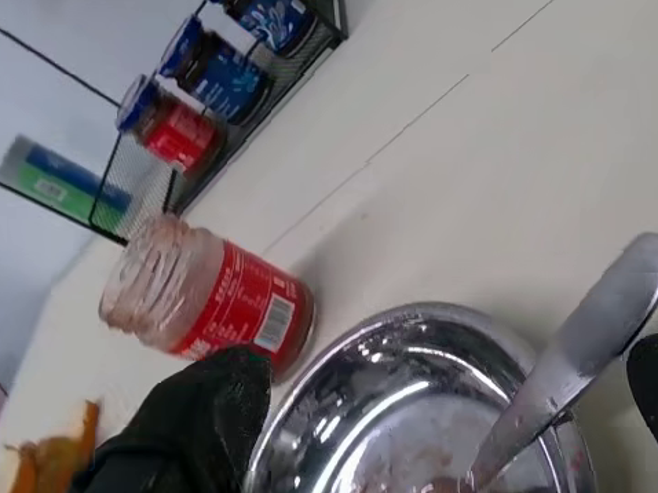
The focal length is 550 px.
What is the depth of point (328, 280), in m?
0.276
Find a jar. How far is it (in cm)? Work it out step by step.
Position in the image: (193, 295)
Edge pixels: (120, 259), (300, 349)
Size in the image = √((300 − 120)² + (349 − 259)²) = 201 px
Physical size ≈ 8.8 cm
Depth = focal length × physical size / size in the image = 550 × 8.8 / 201 = 24.1 cm
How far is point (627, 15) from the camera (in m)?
0.204
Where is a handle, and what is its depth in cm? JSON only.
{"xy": [613, 331], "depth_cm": 9.4}
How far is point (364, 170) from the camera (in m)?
0.300
